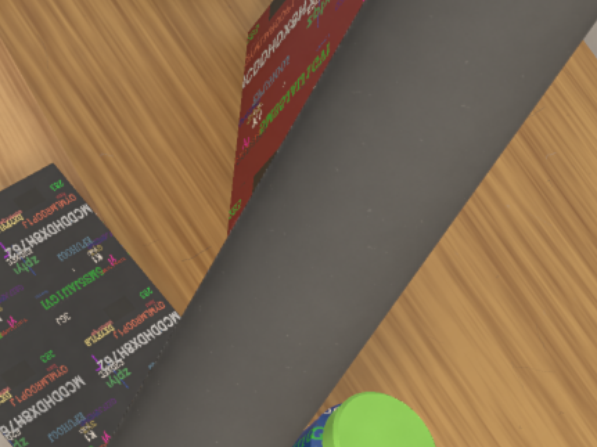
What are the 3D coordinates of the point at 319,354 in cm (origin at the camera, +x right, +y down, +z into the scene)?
(0.7, 4.2, 59.9)

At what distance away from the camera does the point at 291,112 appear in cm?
111.9

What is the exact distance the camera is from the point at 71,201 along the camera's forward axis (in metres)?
1.080

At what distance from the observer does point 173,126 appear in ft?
3.854

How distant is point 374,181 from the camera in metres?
0.539

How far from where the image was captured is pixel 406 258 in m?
0.567

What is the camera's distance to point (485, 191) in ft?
4.220

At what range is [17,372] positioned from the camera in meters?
1.000

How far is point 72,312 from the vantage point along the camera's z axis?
103.9 cm

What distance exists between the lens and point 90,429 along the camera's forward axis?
39.52 inches
